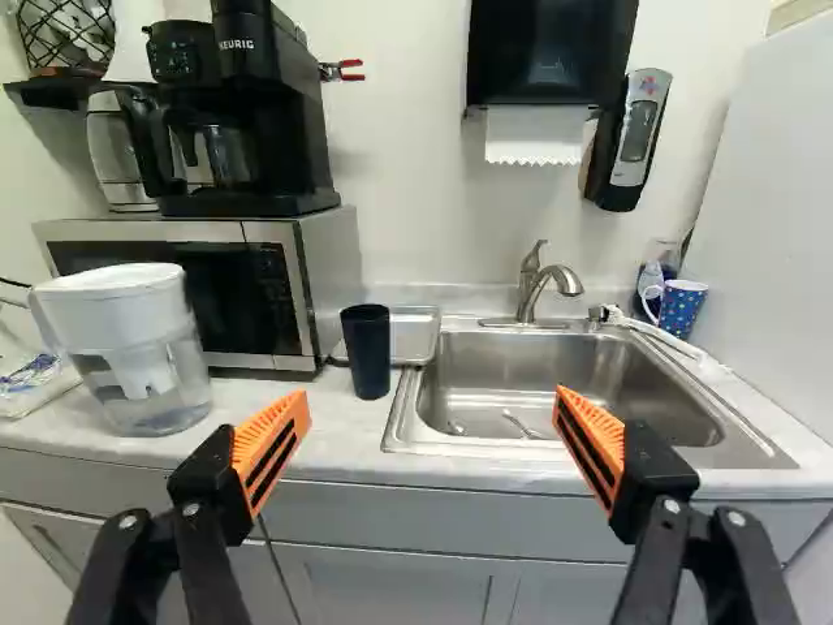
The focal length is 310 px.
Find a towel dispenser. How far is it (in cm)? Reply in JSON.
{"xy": [536, 51], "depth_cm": 54.4}
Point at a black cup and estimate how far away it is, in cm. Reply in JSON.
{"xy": [366, 322], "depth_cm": 53.8}
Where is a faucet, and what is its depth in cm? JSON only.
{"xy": [534, 280], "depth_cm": 79.5}
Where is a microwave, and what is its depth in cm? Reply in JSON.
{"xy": [270, 283], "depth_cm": 56.5}
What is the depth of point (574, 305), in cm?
93.7
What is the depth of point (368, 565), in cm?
52.5
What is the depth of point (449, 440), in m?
0.506
